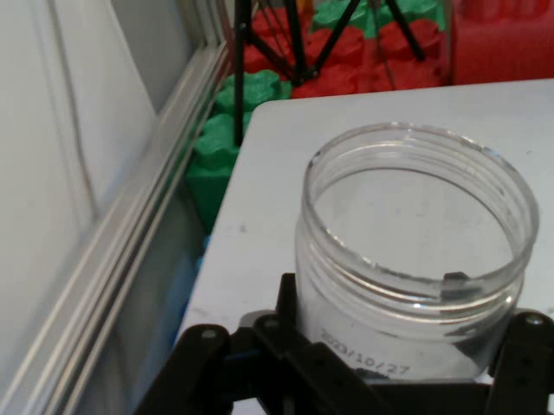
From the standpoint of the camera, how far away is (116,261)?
679mm

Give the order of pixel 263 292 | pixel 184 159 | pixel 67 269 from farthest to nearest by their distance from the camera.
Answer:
pixel 184 159 > pixel 67 269 > pixel 263 292

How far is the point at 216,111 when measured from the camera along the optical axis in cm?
102.2

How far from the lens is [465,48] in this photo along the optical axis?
0.816 m

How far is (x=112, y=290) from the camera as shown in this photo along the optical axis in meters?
0.659

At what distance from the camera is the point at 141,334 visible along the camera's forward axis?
880mm

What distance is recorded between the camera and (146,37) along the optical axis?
942 millimetres

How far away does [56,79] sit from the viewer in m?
0.708

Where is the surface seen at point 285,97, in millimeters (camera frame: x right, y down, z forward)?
(15, -219, 1034)

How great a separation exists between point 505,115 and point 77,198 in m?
0.607

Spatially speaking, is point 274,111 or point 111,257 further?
point 274,111

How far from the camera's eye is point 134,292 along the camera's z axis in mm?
857

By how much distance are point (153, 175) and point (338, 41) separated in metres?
0.532

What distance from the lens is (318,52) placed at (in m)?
1.085

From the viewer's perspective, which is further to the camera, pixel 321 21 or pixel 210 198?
pixel 321 21

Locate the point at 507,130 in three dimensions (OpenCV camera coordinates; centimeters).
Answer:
(30.5, -10.2, 69.9)

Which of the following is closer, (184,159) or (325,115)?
(325,115)

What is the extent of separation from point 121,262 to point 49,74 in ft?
0.869

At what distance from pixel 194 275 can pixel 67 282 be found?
446 mm

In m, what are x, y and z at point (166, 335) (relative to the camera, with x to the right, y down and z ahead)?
(-0.203, 0.235, 0.966)

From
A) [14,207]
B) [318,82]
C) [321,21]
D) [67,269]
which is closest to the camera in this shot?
[14,207]

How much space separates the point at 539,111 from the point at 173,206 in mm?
637

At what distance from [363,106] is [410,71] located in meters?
0.204
